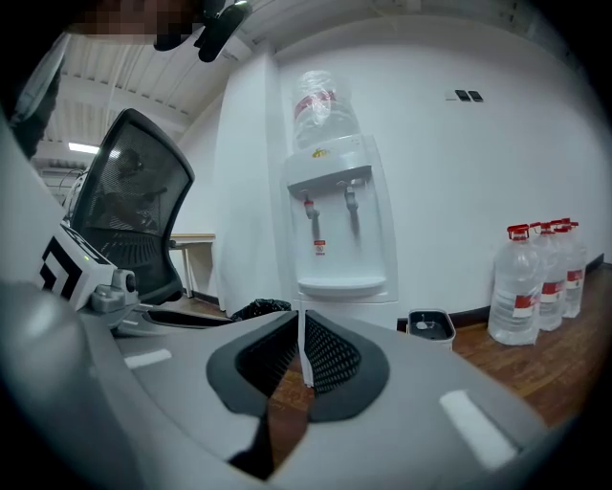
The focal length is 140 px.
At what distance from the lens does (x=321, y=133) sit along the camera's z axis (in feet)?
1.341

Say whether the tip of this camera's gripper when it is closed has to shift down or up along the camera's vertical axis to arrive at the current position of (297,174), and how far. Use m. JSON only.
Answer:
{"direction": "up", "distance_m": 0.242}

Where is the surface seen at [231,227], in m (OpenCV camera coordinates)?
(-0.443, -0.080, 0.813)

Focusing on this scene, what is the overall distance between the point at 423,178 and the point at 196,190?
6.407 ft

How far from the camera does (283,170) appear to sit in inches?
16.28

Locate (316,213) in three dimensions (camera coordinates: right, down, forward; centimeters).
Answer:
(3.4, -7.7, 40.8)

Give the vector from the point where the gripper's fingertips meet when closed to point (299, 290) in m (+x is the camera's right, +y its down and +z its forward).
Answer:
(-0.009, 0.092, 0.299)

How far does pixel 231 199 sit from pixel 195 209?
0.878 metres

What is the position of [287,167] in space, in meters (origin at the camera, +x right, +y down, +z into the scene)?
(-0.054, -0.223, 0.407)

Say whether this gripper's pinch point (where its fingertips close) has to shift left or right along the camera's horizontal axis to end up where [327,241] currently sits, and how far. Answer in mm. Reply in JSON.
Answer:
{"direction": "right", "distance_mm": 69}

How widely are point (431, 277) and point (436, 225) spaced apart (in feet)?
0.826

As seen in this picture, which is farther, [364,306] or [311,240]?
[311,240]

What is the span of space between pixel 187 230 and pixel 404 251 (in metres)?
1.986

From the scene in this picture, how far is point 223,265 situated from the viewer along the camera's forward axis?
86.5cm

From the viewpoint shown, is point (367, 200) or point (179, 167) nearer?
point (367, 200)

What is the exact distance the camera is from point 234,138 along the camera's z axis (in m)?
0.830

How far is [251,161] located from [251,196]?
0.223m

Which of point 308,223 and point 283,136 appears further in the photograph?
point 283,136

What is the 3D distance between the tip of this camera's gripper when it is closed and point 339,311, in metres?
0.303

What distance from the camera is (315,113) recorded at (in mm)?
408

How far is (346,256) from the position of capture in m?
0.377

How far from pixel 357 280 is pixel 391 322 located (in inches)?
5.70

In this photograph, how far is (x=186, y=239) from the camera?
3.225 ft

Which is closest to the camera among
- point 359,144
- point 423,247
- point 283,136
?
point 359,144

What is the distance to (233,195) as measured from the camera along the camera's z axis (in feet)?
2.647

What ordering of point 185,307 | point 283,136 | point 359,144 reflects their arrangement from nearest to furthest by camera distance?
point 359,144 → point 283,136 → point 185,307

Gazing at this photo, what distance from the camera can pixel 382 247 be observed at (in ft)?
1.056
